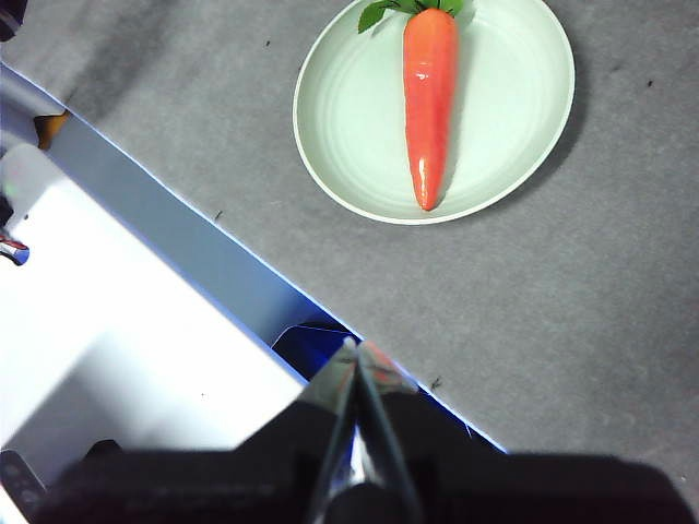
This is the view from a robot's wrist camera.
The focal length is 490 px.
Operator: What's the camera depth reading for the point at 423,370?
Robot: around 33.1 centimetres
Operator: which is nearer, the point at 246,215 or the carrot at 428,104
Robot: the carrot at 428,104
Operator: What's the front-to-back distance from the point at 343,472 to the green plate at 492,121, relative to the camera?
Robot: around 24.6 centimetres
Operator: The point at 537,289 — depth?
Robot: around 32.2 centimetres
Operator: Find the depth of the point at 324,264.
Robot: around 36.8 centimetres
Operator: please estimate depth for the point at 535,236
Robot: around 33.0 centimetres
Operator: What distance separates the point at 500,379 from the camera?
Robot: around 31.6 centimetres
